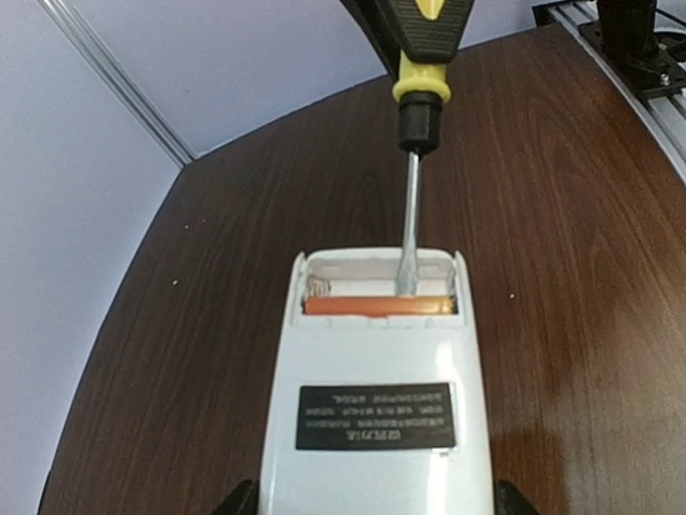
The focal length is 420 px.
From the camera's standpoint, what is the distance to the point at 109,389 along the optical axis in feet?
1.434

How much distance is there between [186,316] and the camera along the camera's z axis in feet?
1.441

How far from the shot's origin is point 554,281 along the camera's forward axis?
0.255 metres

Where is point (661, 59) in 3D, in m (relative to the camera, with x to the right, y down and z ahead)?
(0.327, -0.215, 0.319)

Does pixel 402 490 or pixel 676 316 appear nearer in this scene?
pixel 402 490

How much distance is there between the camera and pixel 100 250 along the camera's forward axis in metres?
0.605

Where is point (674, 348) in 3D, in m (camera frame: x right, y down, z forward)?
(0.190, 0.050, 0.186)

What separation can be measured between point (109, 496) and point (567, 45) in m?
0.727

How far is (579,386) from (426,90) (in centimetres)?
18.4

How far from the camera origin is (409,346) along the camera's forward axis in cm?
10.4

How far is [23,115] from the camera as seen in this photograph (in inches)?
20.35

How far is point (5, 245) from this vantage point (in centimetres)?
46.4

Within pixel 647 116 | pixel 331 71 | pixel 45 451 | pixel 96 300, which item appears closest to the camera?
pixel 647 116

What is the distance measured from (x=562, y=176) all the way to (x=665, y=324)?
15.4cm

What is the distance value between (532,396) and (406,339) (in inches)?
6.11

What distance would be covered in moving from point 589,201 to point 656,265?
77mm

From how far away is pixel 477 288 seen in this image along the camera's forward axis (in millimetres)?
283

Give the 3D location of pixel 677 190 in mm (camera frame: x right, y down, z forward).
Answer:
(249, -55, 243)

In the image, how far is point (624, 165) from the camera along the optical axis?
284 millimetres

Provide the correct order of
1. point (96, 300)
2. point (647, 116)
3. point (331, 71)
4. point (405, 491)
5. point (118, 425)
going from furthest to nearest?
point (331, 71), point (96, 300), point (118, 425), point (647, 116), point (405, 491)

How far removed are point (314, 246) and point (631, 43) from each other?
40.1 cm

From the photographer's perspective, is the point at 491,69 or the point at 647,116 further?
the point at 491,69

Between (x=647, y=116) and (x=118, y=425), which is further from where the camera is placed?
(x=118, y=425)
